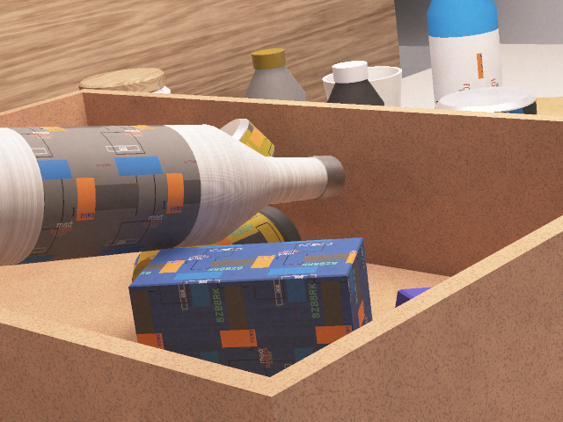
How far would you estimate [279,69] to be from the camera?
112.6cm

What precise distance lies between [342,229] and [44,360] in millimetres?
430

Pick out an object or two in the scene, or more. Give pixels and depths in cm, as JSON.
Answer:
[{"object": "bottle", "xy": [139, 188], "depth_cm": 71.9}]

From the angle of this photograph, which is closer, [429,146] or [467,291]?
[467,291]

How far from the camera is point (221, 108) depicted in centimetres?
99.8

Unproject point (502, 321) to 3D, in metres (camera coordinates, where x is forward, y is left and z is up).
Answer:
(0.557, -0.097, -0.048)

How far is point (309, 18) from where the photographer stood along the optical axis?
1770 mm

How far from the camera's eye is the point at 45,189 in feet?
2.21

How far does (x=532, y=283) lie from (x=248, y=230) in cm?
31.6

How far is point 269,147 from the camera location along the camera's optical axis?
903 mm

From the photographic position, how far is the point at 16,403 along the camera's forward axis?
572 mm

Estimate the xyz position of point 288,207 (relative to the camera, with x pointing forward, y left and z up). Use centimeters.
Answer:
(97.9, -0.5, 0.3)

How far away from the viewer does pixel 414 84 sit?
1.58 meters

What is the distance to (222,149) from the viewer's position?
772 millimetres

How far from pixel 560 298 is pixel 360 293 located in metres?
0.15

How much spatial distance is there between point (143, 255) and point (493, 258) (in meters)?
0.33

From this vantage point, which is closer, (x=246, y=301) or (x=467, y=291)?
(x=467, y=291)

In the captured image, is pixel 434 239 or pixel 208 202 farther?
pixel 434 239
